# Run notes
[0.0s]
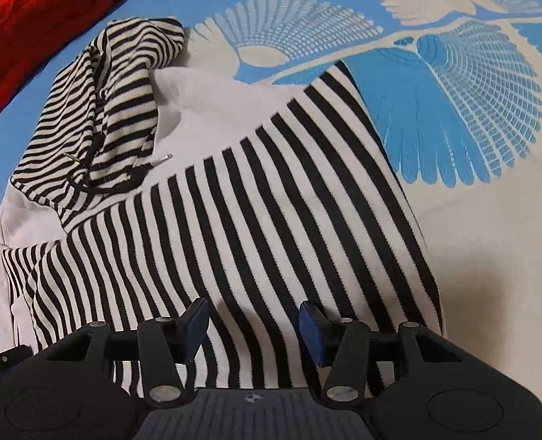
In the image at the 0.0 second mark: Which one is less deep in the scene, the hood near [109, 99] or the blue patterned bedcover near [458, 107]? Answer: blue patterned bedcover
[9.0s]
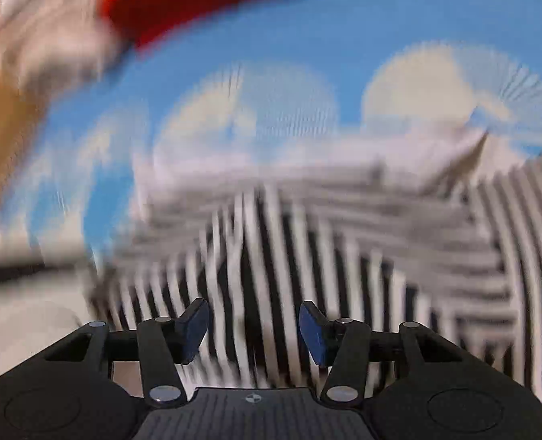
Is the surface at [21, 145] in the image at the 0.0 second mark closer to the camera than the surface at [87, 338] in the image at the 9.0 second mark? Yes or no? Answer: no
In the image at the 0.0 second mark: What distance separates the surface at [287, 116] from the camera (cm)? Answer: 20.9
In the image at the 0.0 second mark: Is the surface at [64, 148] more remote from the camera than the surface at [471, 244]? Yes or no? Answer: yes
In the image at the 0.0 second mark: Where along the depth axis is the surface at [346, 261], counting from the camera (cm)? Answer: 16.8
